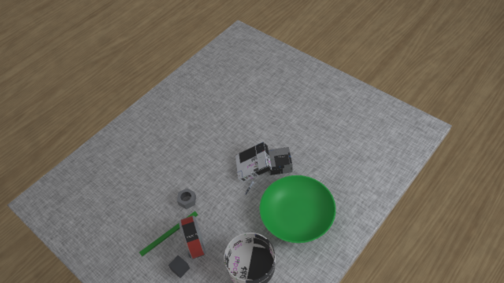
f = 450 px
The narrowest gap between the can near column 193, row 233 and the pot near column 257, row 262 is 41 mm.
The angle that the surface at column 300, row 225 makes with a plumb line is 90°.
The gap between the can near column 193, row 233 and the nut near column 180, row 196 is 53 mm.
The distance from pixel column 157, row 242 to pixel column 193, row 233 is 123 mm.
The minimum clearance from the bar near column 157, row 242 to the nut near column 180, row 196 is 17 mm.
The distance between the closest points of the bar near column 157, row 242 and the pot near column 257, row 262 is 121 mm.
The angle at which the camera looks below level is 53°.
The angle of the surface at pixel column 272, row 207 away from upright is 56°.
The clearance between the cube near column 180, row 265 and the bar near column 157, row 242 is 62 mm.
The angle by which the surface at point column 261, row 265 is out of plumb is 90°.
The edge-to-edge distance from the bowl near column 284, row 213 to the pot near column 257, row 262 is 19 mm.
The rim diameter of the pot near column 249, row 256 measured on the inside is 98 mm.
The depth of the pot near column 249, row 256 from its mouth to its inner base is 48 mm.
